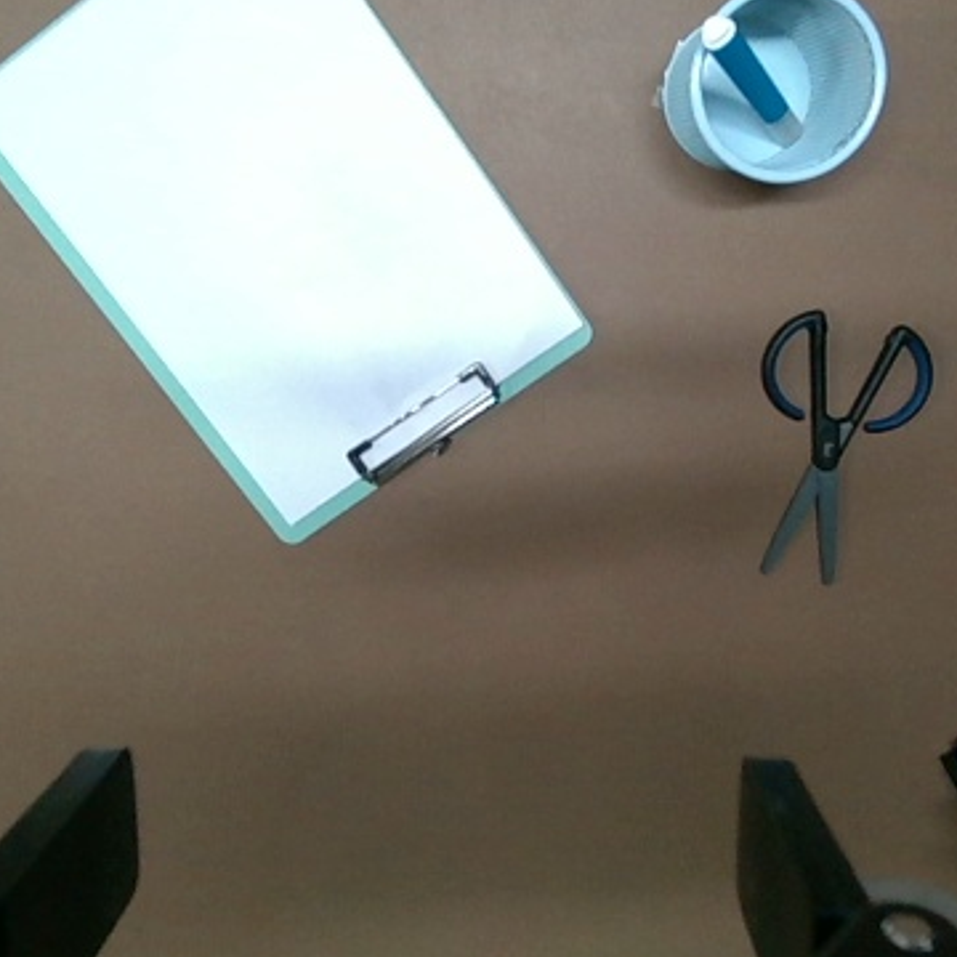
How far is the blue marker from where the fingertips are?
around 14.6in
